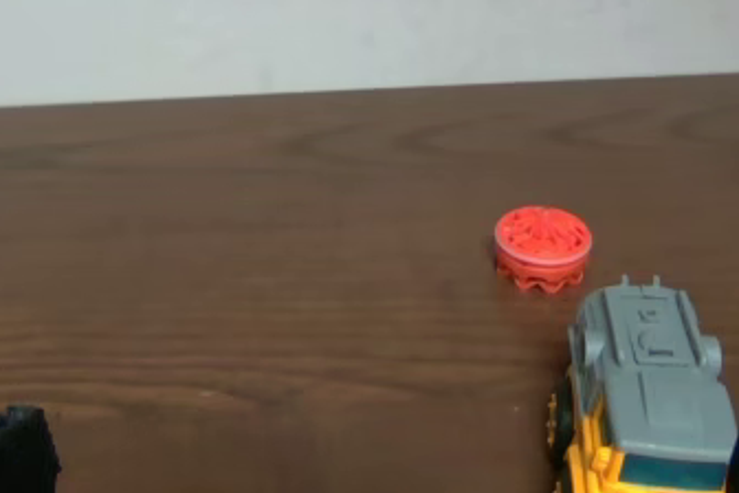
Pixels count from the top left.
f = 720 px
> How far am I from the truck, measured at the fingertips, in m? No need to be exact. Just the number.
0.16
